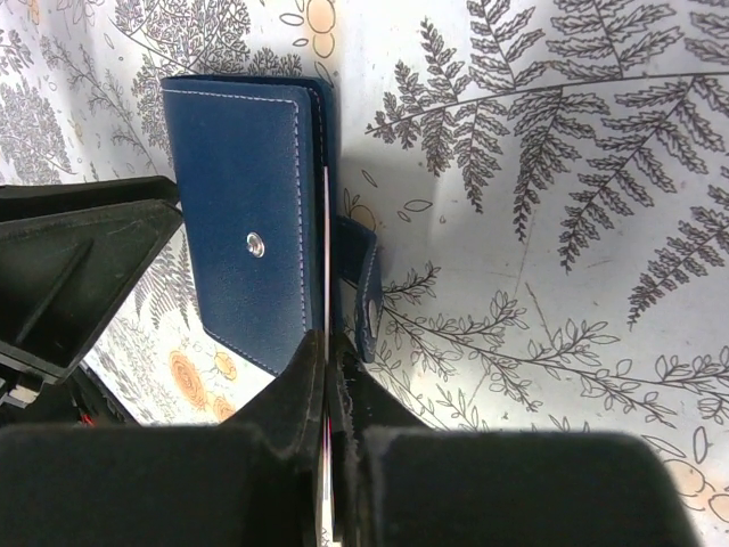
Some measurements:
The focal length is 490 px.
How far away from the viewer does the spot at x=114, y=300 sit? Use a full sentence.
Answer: The z-distance from the camera to the spot at x=114, y=300 is 19.7 cm.
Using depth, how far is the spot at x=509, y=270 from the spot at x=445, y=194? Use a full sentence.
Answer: Taking depth into account, the spot at x=509, y=270 and the spot at x=445, y=194 are 2.6 cm apart.
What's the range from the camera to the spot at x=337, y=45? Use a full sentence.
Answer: Judging by eye, the spot at x=337, y=45 is 13.8 cm from the camera.
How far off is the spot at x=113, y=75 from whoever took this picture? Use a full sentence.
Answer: Looking through the camera, the spot at x=113, y=75 is about 22.5 cm away.
